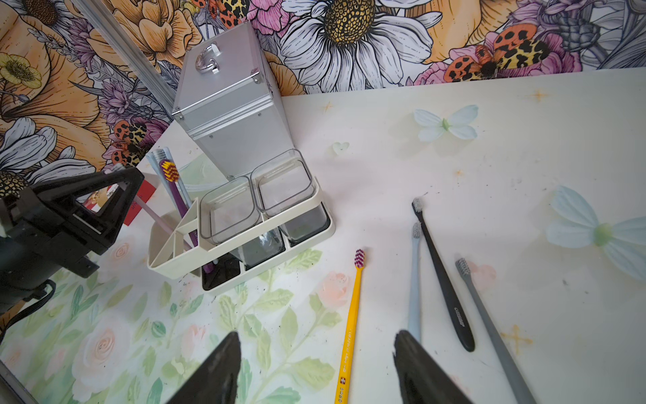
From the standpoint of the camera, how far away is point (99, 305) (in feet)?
1.376

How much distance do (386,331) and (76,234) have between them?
33.1 cm

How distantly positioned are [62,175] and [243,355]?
64.4 cm

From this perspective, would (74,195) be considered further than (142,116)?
No

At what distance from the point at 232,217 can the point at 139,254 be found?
12.02 inches

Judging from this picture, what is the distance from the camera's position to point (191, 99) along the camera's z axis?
0.366 meters

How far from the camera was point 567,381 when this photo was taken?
21.2 cm

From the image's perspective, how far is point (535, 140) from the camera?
34.2cm

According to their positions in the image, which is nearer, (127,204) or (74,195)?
(74,195)

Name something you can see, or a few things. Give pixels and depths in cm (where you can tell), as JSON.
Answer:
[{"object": "black toothbrush", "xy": [441, 276], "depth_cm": 27.9}, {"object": "purple toothbrush", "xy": [180, 202], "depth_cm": 29.8}, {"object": "yellow toothbrush", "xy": [350, 322], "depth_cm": 28.1}, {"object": "pink toothbrush", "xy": [153, 214]}, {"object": "grey toothbrush", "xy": [488, 319], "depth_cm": 24.7}]

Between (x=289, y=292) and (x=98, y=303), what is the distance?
1.268 feet

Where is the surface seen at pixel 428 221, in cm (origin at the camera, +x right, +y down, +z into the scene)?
(16.0, 1.4, 32.5)

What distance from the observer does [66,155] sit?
55.9cm

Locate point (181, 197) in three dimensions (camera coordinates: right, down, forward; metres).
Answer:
(-0.178, -0.017, 0.297)

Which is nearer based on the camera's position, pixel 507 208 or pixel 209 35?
pixel 507 208

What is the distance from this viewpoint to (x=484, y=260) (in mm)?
281

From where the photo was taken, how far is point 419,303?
0.907 ft

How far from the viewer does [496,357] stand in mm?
233
